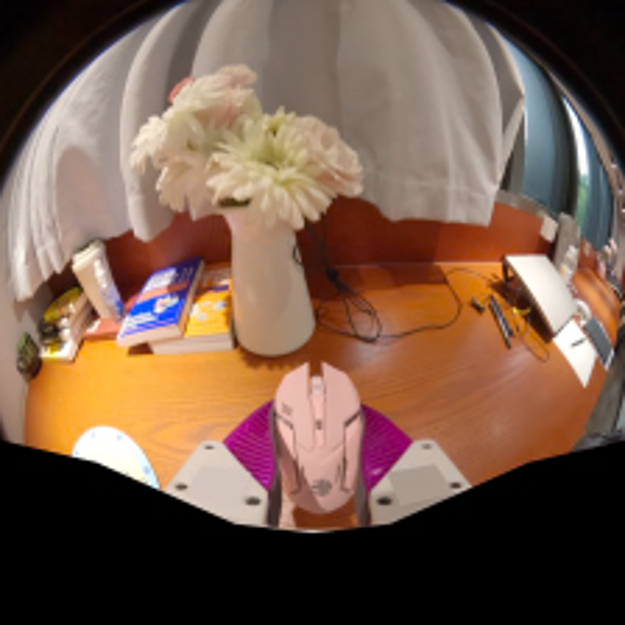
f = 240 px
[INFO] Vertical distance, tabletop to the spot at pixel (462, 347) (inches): 0.0
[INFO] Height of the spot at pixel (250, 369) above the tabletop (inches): 0.0
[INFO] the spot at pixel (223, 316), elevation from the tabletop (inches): 1.5
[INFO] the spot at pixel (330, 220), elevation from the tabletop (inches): 4.4
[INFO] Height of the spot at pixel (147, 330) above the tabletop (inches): 2.1
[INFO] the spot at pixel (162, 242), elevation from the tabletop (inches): 4.5
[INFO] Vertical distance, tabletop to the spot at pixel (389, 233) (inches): 3.2
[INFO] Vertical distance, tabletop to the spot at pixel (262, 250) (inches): 6.2
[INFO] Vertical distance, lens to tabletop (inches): 11.1
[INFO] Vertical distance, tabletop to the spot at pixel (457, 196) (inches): 8.4
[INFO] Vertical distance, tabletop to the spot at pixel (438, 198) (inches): 8.1
